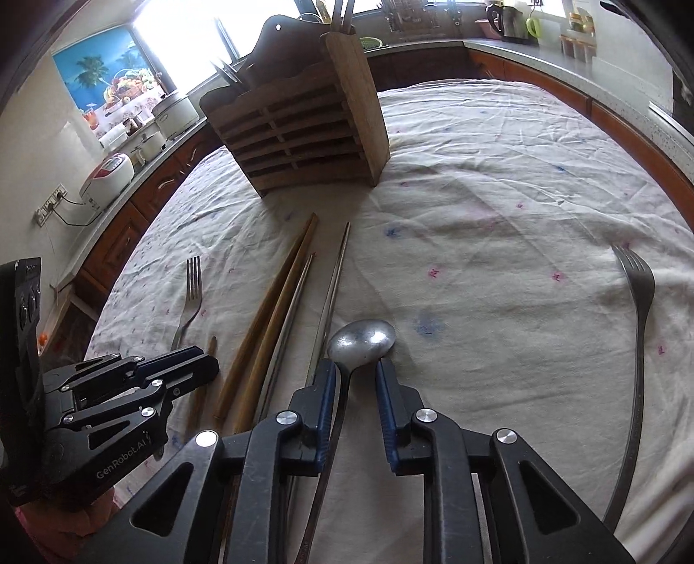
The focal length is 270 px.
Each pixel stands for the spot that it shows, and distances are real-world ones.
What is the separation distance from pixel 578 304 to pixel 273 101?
255mm

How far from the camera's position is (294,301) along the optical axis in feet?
0.546

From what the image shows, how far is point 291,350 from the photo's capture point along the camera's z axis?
150mm

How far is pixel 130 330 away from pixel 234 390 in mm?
201

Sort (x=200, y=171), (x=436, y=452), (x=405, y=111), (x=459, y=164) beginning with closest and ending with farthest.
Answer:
(x=436, y=452), (x=459, y=164), (x=405, y=111), (x=200, y=171)

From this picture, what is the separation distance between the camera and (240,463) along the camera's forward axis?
0.062m

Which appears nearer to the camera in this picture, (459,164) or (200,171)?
(459,164)

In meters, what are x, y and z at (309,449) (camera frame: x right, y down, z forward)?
(-0.013, 0.045, 0.069)

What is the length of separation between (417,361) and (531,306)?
69 mm

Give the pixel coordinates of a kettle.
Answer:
(512, 20)

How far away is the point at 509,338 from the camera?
114 mm

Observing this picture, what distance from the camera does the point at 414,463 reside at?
6.5 cm

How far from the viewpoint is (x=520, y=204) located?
156 millimetres

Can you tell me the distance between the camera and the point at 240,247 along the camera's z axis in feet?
0.745

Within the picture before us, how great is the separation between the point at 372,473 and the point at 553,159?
28.3cm

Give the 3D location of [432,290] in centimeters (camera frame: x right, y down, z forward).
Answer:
(4.4, -0.4, 14.4)

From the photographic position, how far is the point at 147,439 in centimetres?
8.2

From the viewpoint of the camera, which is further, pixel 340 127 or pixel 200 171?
pixel 200 171

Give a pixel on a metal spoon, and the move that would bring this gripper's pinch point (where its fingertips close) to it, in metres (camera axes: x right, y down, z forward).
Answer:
(362, 341), offset (0.004, -0.015, 0.000)
